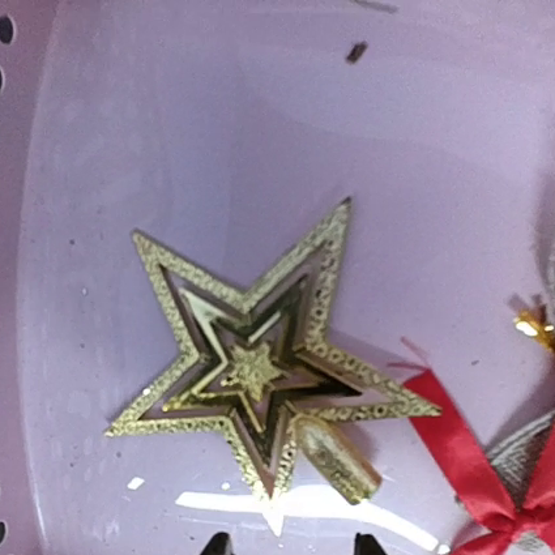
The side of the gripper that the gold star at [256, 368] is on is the left.
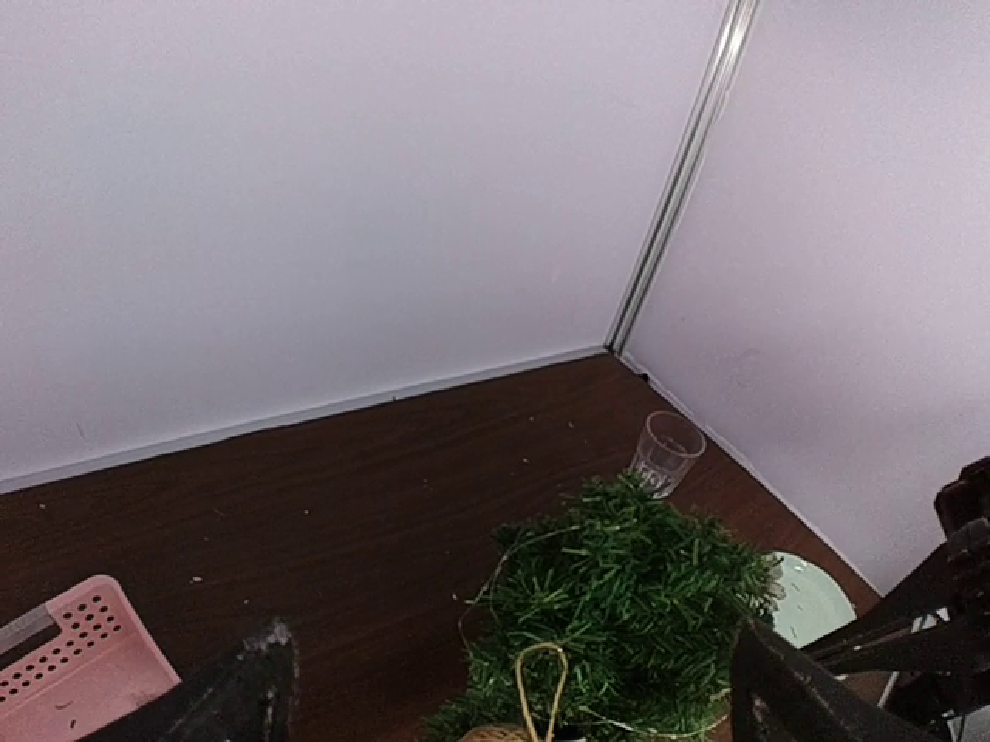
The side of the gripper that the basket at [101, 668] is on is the left.
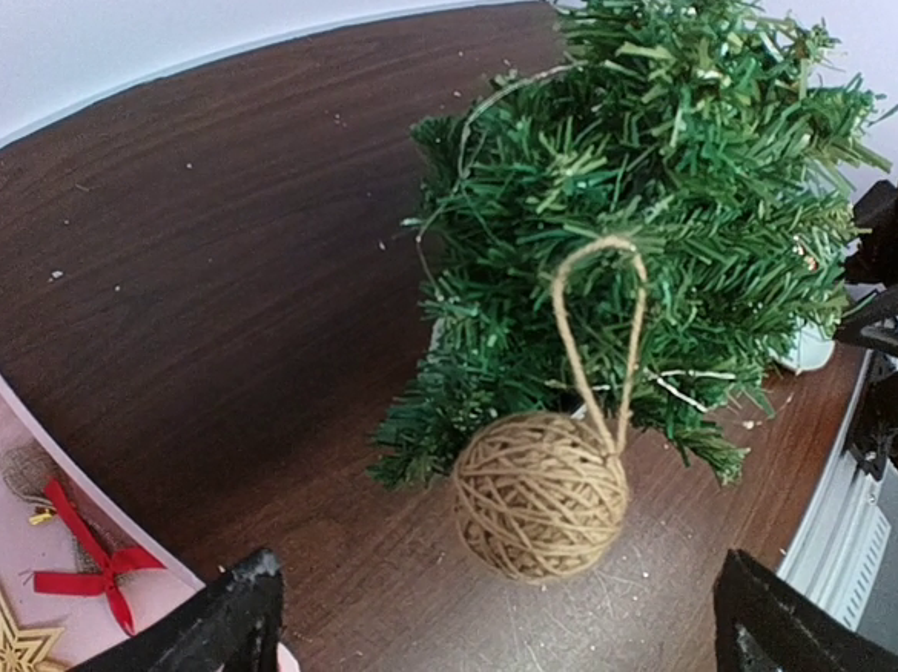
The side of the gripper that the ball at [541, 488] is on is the right.
